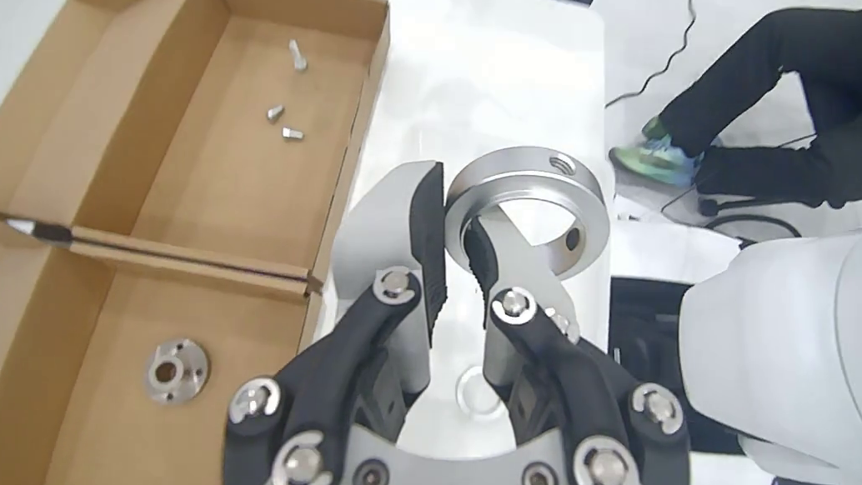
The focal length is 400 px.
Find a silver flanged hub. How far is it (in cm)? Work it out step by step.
Location: (175, 370)
Edges: (177, 340), (177, 403)
Apparent size = 403 - 340 = 63 px
Real size ≈ 5.5 cm
Distance from the camera = focal length · real size / apparent size = 400 · 5.5 / 63 = 34.9 cm
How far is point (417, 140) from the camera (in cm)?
46.4
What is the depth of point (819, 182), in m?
0.880
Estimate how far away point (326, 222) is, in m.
0.360
